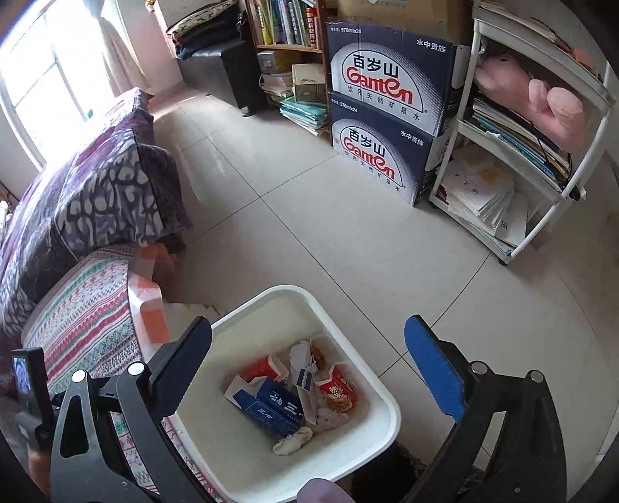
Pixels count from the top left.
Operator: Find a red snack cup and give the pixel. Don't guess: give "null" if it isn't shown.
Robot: column 337, row 391
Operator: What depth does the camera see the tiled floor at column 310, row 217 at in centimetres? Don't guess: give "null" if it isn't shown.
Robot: 65.4
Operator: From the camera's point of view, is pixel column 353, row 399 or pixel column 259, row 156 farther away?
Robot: pixel column 259, row 156
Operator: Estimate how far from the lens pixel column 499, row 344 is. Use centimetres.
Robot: 41.4
